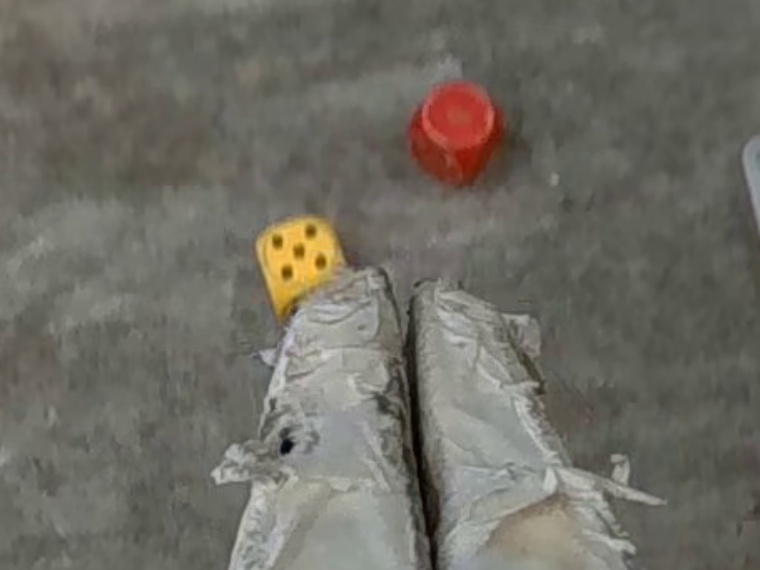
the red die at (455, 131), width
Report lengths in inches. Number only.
2.3
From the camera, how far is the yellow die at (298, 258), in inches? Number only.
26.3
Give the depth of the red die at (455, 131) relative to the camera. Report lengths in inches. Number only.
27.1
